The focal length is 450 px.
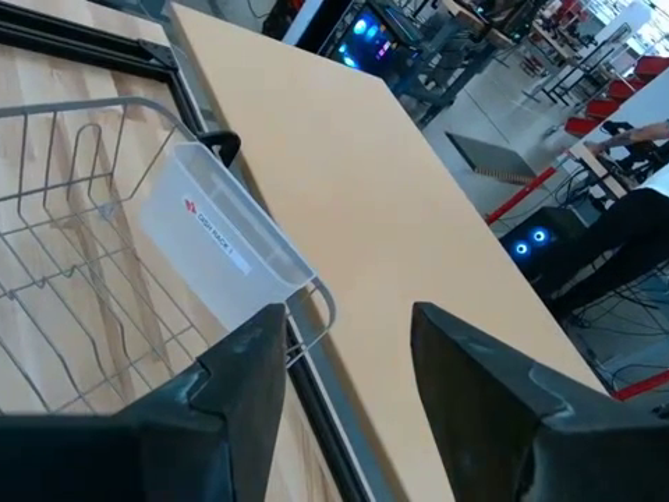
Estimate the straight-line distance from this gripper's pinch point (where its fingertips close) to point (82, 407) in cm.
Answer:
38.4

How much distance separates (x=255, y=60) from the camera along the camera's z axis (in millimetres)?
1019

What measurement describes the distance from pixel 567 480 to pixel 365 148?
3.498 ft

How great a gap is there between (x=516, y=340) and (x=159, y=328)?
29.21 inches

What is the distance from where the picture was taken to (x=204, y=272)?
1.527 feet

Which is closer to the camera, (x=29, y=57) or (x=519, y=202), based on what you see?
(x=29, y=57)

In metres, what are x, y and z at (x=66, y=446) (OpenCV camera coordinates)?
(-0.020, 0.015, 0.033)

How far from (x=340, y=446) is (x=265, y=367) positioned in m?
0.493

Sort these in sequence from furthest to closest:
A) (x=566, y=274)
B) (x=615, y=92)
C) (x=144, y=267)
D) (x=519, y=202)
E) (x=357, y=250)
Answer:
(x=615, y=92) → (x=519, y=202) → (x=566, y=274) → (x=357, y=250) → (x=144, y=267)

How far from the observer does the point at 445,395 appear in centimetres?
9.1

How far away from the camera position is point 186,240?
46.3 centimetres

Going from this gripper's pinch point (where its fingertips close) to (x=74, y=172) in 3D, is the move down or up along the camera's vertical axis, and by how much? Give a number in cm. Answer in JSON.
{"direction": "up", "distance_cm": 11.5}

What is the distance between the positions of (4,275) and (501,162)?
464.0 cm

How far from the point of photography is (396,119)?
1.353m

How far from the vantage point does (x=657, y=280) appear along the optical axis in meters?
2.748

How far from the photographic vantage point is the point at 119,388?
42.1cm

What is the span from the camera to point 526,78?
543.9 centimetres

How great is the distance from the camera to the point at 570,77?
5306 mm

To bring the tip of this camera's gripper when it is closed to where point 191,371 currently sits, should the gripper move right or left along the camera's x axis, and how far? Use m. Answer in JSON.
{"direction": "left", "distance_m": 0.026}

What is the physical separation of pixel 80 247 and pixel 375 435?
0.422m

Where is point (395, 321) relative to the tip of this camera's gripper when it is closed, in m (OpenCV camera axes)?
(0.094, 0.097, 0.644)

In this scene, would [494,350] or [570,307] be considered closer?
[494,350]

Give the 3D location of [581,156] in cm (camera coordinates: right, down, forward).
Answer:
(147.7, -56.4, 279.3)

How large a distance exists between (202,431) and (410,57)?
11.509 ft

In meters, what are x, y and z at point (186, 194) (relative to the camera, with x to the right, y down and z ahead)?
(-0.149, -0.056, 0.444)

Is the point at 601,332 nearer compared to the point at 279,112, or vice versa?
the point at 279,112

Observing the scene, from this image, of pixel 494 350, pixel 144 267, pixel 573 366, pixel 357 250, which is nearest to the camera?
pixel 494 350
